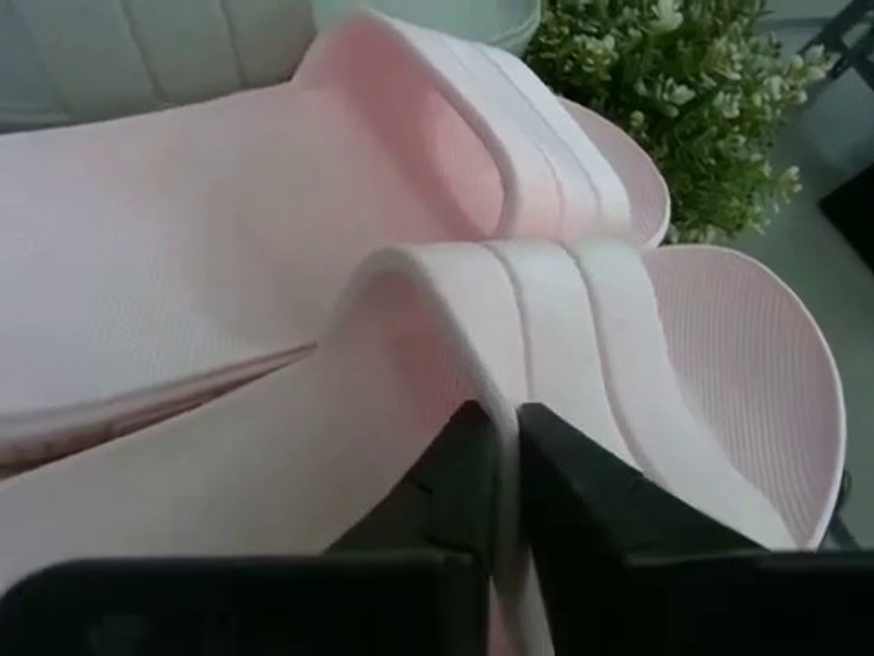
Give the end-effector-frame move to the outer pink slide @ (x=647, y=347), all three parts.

right: 3.2 cm / up: 0.4 cm / forward: 2.8 cm

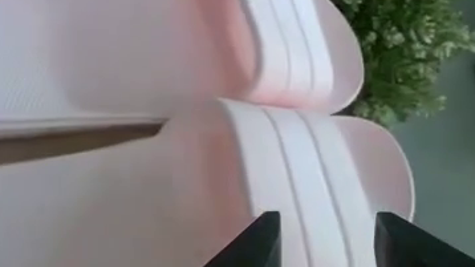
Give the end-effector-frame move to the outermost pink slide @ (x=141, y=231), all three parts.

left: 8.9 cm / down: 5.6 cm / forward: 9.3 cm

